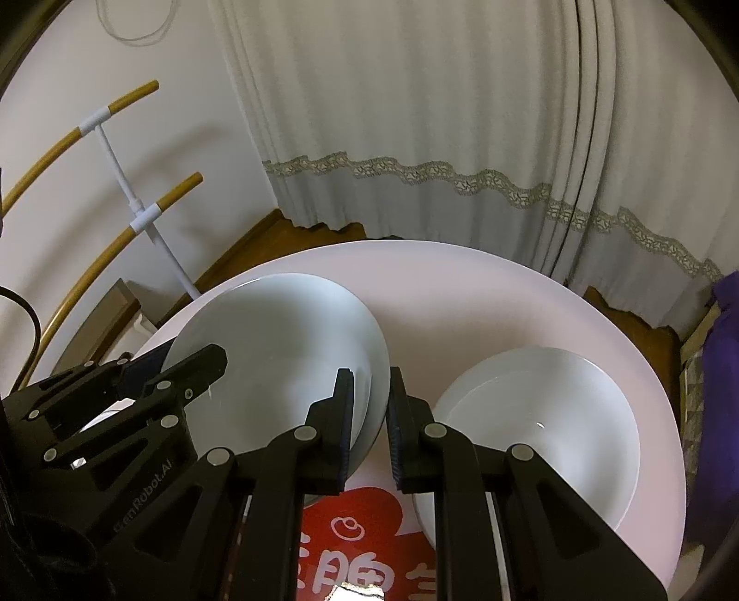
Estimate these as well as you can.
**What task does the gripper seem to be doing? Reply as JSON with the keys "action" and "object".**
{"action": "gripping by the rim", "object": "white bowl"}

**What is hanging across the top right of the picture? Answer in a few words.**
Pale curtains with patterned trim

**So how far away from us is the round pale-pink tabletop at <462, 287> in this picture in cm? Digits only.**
23.1

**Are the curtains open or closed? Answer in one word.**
Closed

